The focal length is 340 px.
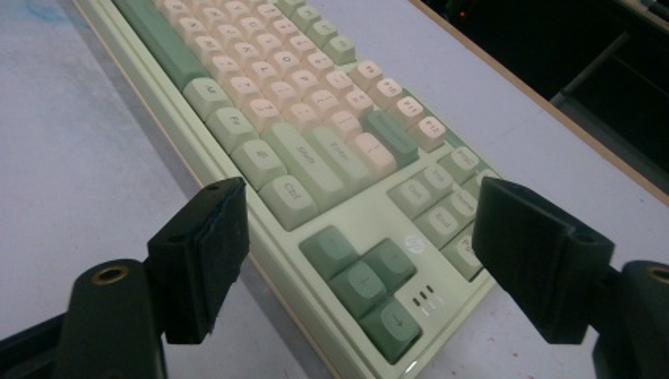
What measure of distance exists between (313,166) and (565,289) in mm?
113

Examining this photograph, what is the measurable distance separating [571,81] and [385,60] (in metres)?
1.449

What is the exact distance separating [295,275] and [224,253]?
5.9cm

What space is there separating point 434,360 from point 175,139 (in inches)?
6.35

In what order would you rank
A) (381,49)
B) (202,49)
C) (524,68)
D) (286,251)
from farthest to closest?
(524,68) → (381,49) → (202,49) → (286,251)

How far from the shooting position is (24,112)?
0.521ft

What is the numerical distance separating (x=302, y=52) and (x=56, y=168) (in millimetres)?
143

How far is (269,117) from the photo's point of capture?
17.2cm

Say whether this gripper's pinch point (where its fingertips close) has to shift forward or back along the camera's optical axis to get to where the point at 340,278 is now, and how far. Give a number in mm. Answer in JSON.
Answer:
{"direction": "forward", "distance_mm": 22}

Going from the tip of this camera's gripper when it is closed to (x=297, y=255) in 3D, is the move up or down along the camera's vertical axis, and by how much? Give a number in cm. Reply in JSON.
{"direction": "down", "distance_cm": 2.0}

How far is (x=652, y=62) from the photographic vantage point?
3.977 ft

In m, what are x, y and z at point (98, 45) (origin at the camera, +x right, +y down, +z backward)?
(-0.141, -0.086, -0.204)

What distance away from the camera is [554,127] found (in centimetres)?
36.9

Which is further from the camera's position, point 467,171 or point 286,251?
point 467,171

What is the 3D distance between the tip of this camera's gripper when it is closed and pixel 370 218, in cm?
5.1

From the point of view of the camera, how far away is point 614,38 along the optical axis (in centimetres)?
126.4

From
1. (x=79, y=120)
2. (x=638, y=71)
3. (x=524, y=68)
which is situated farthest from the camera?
(x=524, y=68)

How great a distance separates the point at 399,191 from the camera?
0.173 meters

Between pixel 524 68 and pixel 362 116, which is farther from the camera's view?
pixel 524 68

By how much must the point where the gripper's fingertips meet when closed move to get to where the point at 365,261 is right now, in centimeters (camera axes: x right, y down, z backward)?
(0.4, 2.4, -3.2)

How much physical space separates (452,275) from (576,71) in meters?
1.627

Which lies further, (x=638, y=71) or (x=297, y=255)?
(x=638, y=71)

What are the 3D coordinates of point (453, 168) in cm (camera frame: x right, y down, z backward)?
(6.8, -1.2, -19.4)

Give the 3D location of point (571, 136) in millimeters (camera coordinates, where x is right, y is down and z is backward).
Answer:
(260, -57, -371)

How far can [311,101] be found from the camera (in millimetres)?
194

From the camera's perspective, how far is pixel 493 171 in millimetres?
210

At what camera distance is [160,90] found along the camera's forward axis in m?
0.172
